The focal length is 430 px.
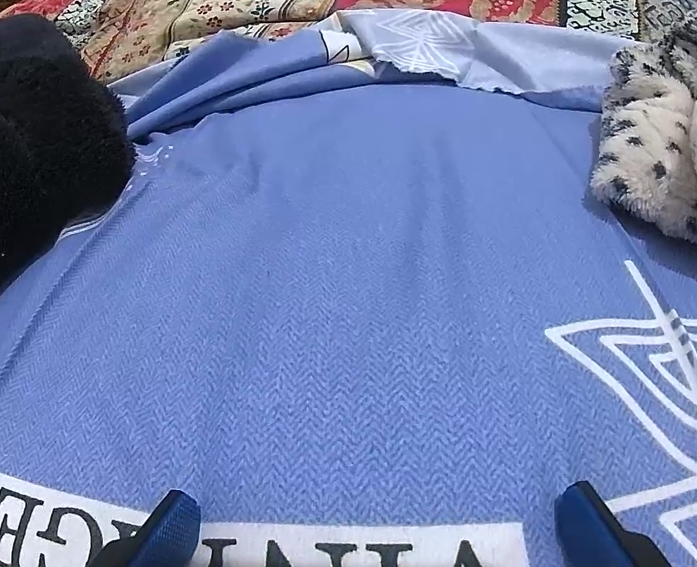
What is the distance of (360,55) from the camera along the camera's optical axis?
37.0 cm

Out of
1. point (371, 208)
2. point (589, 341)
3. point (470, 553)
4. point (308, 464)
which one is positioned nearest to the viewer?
point (470, 553)

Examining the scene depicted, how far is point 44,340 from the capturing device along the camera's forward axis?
0.492ft

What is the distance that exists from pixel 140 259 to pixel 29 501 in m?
0.111

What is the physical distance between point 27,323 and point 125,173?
0.381ft

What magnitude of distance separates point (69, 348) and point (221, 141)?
0.179 m

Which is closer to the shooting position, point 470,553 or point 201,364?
point 470,553

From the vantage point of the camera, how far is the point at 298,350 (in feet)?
0.430

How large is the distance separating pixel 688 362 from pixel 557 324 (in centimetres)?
5.2

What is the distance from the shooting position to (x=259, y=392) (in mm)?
121

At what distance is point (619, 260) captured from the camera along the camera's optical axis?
0.160 meters

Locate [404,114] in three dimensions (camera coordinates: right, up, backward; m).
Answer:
(0.038, 0.123, -0.294)

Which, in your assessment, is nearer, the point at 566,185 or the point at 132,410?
the point at 132,410

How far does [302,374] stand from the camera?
0.124m

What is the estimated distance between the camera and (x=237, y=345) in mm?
135

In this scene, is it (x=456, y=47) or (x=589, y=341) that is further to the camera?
(x=456, y=47)

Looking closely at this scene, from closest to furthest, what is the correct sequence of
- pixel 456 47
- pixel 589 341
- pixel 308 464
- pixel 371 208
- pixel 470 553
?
pixel 470 553 < pixel 308 464 < pixel 589 341 < pixel 371 208 < pixel 456 47

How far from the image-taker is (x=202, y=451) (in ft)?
0.356

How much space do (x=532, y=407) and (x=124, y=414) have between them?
124 mm

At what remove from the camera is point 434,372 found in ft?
0.396

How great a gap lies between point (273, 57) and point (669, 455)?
1.329 feet

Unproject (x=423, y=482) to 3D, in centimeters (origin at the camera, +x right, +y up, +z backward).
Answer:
(1.9, -4.9, -9.7)

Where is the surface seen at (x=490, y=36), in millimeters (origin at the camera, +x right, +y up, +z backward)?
(125, 239, -344)
